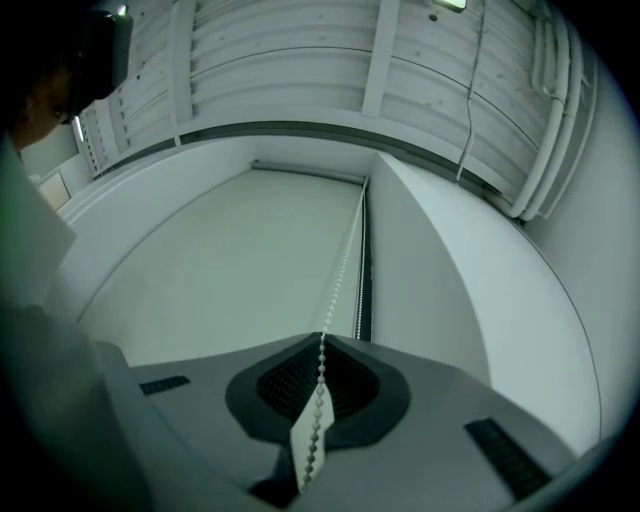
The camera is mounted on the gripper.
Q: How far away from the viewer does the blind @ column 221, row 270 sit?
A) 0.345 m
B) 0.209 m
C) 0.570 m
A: A)
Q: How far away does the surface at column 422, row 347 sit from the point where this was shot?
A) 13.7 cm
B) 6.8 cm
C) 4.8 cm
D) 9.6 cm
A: A)
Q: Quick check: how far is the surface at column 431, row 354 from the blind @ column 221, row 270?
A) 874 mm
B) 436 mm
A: B)
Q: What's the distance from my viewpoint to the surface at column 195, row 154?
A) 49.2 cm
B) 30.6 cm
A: A)
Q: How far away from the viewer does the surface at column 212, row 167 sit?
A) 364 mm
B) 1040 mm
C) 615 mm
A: C)
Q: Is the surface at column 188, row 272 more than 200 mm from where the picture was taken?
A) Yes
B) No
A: A)
